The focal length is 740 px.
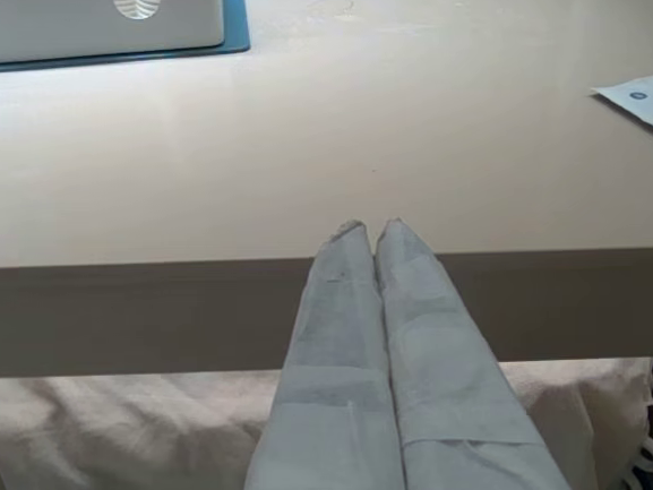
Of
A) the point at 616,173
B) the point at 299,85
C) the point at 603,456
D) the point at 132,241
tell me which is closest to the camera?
the point at 132,241

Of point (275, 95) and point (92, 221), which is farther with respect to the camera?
point (275, 95)

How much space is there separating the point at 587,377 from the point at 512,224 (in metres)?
0.33

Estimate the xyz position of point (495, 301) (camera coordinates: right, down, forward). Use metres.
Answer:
(0.103, 0.035, 0.451)

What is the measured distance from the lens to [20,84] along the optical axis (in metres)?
0.62

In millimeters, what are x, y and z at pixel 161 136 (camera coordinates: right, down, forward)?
(-122, -79, 546)

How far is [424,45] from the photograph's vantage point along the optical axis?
0.67 meters

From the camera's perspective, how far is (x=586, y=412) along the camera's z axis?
0.72 meters

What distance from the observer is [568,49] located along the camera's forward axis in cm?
65.7

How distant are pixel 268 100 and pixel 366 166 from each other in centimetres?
12.5

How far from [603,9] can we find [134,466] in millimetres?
649

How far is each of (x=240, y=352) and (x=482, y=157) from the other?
21.1 cm

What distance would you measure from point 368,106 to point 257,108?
86 mm

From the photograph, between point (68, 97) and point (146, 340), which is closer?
point (146, 340)

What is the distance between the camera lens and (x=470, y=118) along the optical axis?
0.56m

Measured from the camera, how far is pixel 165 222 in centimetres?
45.7

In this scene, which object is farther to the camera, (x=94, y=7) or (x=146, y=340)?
(x=94, y=7)

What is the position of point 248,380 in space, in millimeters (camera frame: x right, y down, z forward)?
(-81, 142, 758)

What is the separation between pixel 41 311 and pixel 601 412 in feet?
1.76

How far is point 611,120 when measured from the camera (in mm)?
554

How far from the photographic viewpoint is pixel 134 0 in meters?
0.64

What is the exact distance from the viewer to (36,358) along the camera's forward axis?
474 millimetres

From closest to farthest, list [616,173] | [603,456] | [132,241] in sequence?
[132,241] → [616,173] → [603,456]
